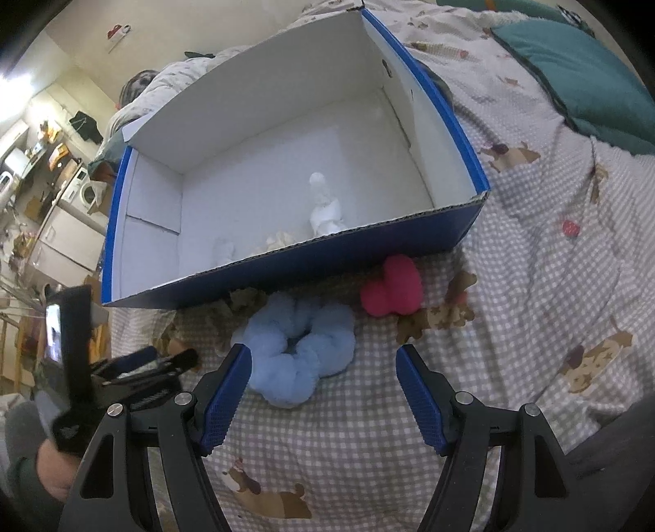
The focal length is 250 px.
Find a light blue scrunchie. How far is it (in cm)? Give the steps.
Pixel: (299, 352)
Edge pixels: (259, 309), (327, 376)
Size in pixels = √((327 − 259)² + (376 − 309)²) = 95 px
Physical size ≈ 7.2 cm
Depth = focal length × physical size / size in pixels = 250 × 7.2 / 95 = 18.9 cm
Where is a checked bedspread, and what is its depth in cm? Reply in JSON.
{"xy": [532, 287], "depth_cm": 14.1}
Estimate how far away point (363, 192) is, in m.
0.231
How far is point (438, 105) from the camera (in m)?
0.102
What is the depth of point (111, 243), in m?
0.208
